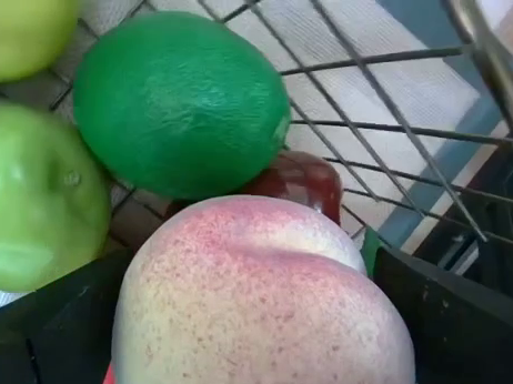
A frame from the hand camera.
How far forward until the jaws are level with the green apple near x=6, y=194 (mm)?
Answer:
25 mm
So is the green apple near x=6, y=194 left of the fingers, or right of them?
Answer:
left
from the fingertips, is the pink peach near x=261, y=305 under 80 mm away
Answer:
yes
